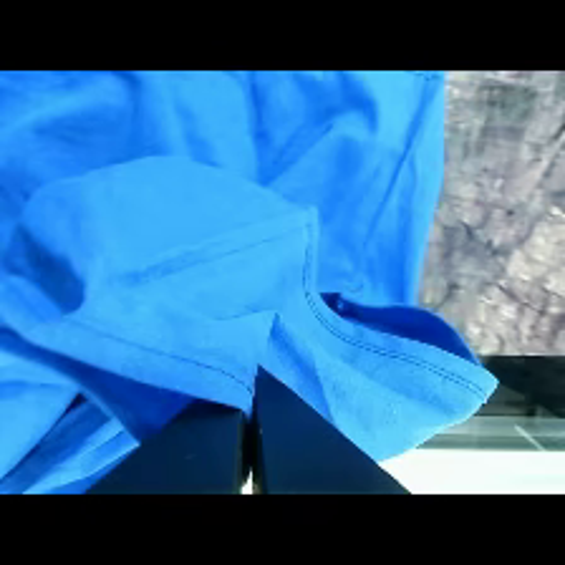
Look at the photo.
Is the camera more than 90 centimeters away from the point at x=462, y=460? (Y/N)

N.

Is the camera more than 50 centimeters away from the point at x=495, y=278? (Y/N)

N.

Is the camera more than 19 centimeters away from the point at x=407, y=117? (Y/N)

Y.

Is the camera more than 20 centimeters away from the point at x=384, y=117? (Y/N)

Y.

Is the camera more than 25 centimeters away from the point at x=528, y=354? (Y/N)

Y.

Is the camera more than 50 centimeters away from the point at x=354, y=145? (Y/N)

N.

